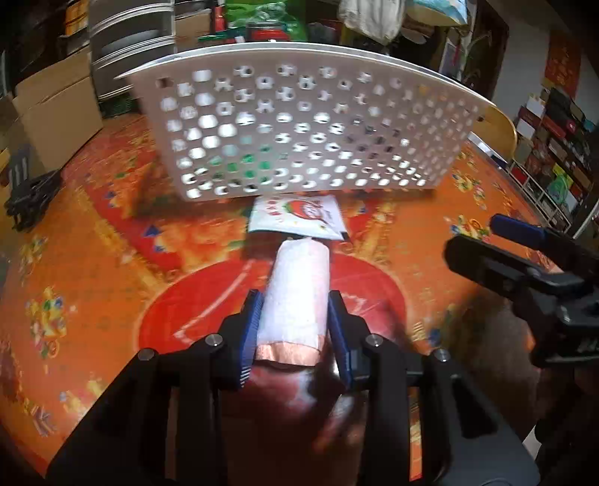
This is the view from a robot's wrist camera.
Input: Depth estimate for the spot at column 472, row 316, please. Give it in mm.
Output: approximately 132 mm
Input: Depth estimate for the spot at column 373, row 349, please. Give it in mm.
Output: approximately 72 mm
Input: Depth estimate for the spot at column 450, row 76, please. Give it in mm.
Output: approximately 1382 mm
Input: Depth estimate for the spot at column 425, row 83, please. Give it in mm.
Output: approximately 110 mm
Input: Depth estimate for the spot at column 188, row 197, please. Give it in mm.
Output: approximately 172 mm
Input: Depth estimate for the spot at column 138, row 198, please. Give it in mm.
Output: approximately 196 mm
